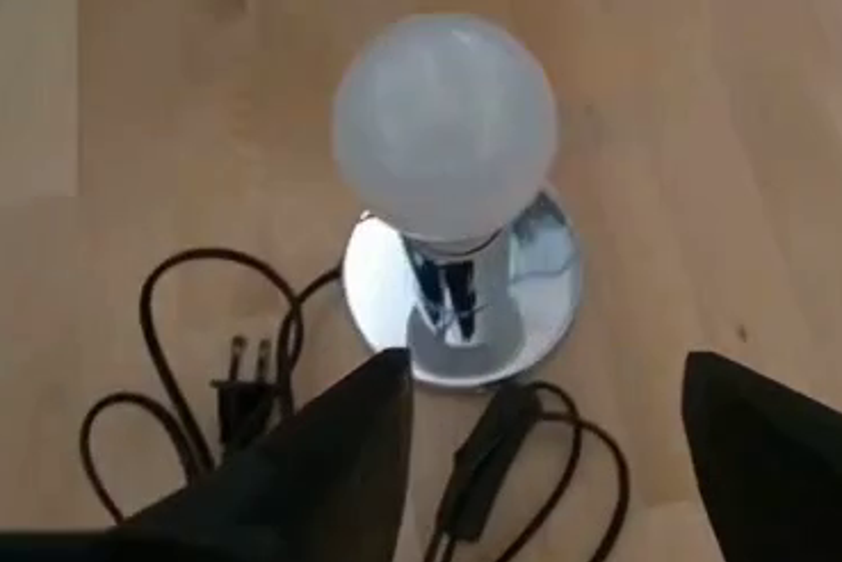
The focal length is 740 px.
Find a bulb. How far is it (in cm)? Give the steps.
Position in the image: (441, 103)
Edge pixels: (367, 47), (525, 206)
Span in the image = √((525 − 367)² + (206 − 47)²) = 224 px
Real span ≈ 5.6 cm
Distance from the camera = focal length × real span ÷ span in the image = 740 × 5.6 ÷ 224 = 18.5 cm
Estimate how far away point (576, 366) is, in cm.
29.8
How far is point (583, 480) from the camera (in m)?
0.282
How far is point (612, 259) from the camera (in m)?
0.314
